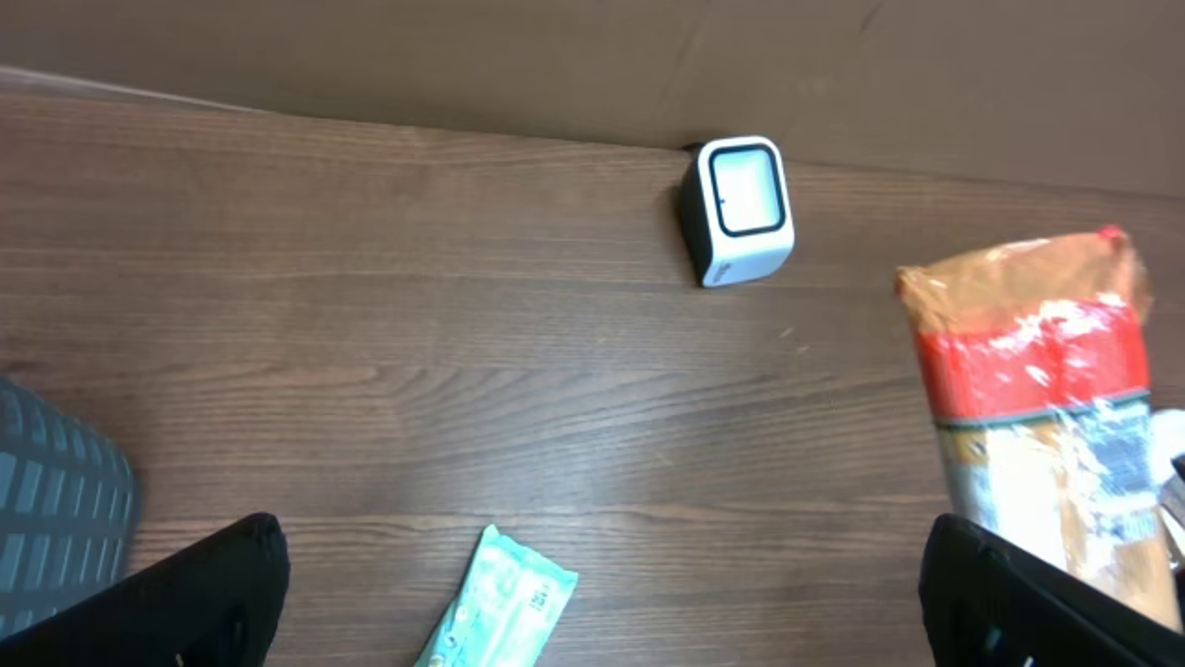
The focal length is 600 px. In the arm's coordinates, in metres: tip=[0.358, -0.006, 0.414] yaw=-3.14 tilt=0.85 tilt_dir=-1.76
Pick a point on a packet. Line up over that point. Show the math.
Packet: pixel (1047, 427)
Going straight down, the gripper lands at: (477, 565)
Offset right in the image ≈ 0.220 m
Offset up in the image ≈ 0.056 m
Image right, in the arm's axes = (cos(yaw), sin(yaw)) = (cos(-3.14), sin(-3.14)) = (-1.000, -0.002)
Image up, in the arm's axes = (-sin(yaw), cos(yaw)) = (0.002, -1.000)
Move = offset right · image right + offset up · image up = 0.220 · (-1.000, -0.002) + 0.056 · (0.002, -1.000) = (-0.220, -0.056) m
New position = tip + move = (0.358, -0.006) + (-0.220, -0.056) = (0.138, -0.062) m
Distance to move = √((-0.220)² + (-0.056)²) = 0.227 m
Lined up before the move (within 0.02 m)? 0.227 ≥ 0.02, so no
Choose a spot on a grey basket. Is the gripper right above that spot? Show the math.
Grey basket: pixel (56, 501)
Going straight down, the gripper lands at: (477, 565)
Offset right in the image ≈ -0.238 m
Offset up in the image ≈ 0.028 m
Image right, in the arm's axes = (cos(yaw), sin(yaw)) = (cos(-3.14), sin(-3.14)) = (-1.000, -0.002)
Image up, in the arm's axes = (-sin(yaw), cos(yaw)) = (0.002, -1.000)
Move = offset right · image right + offset up · image up = -0.238 · (-1.000, -0.002) + 0.028 · (0.002, -1.000) = (0.238, -0.028) m
New position = tip + move = (0.358, -0.006) + (0.238, -0.028) = (0.596, -0.034) m
Distance to move = √(0.238² + (-0.028)²) = 0.240 m
Lined up (within 0.02 m)? 0.240 ≥ 0.02, so no
